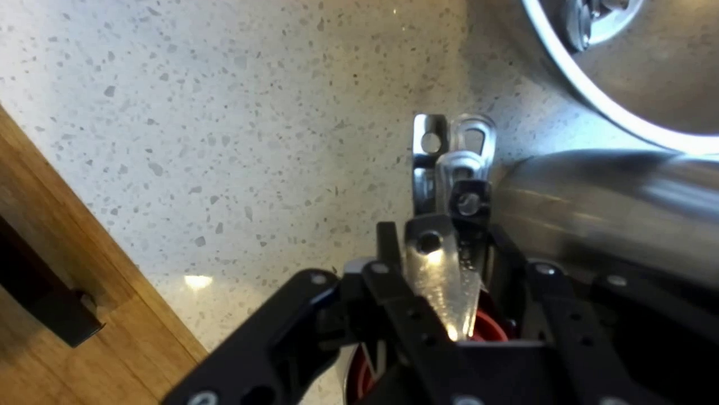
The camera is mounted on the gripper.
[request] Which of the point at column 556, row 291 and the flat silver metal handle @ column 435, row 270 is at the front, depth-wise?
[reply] the point at column 556, row 291
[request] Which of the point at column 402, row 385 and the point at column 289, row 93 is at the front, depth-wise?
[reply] the point at column 402, row 385
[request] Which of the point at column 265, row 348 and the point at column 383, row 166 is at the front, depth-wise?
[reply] the point at column 265, row 348
